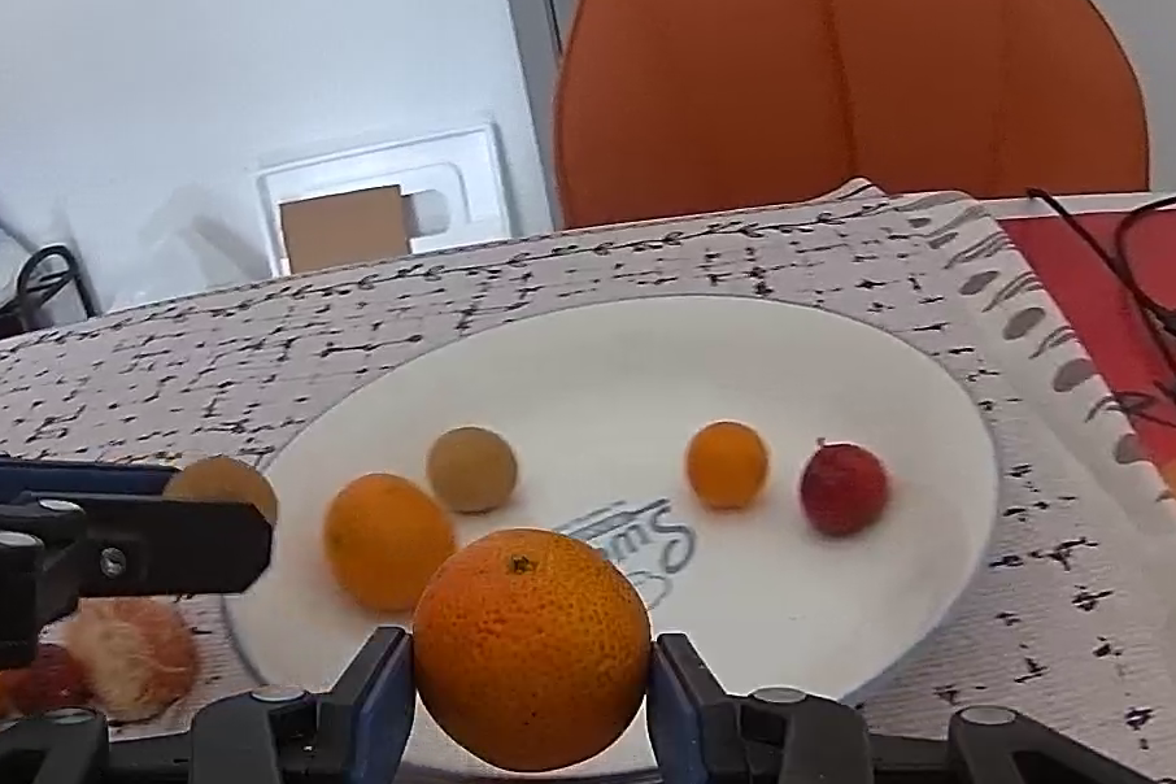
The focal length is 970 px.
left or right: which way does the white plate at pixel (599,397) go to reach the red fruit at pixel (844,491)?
Right.
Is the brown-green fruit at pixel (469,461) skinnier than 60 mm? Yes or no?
Yes.
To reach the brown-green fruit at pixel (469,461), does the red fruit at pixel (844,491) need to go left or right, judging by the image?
Left.
